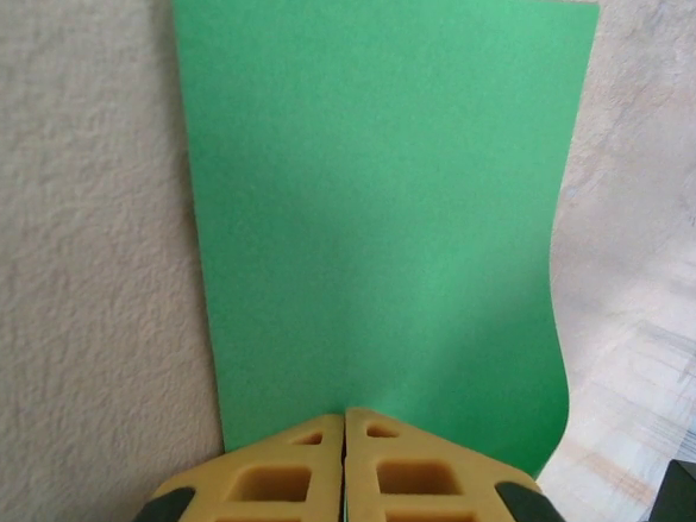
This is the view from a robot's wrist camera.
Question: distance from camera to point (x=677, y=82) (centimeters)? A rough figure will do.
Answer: 15 cm.

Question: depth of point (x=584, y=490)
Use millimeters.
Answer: 283 mm.

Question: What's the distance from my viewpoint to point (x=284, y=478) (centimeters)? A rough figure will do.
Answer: 7 cm.

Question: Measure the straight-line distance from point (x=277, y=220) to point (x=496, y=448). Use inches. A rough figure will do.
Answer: 4 in.

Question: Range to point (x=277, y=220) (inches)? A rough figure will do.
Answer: 3 in.

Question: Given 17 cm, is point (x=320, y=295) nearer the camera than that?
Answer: Yes.

